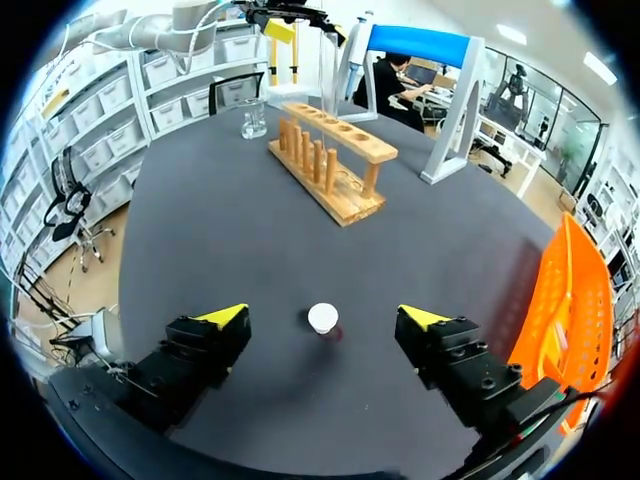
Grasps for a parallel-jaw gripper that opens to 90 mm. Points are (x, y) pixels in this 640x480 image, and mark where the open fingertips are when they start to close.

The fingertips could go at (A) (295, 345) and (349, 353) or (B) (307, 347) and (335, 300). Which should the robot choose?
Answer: B

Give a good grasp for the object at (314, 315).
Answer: [[297, 322], [349, 324]]

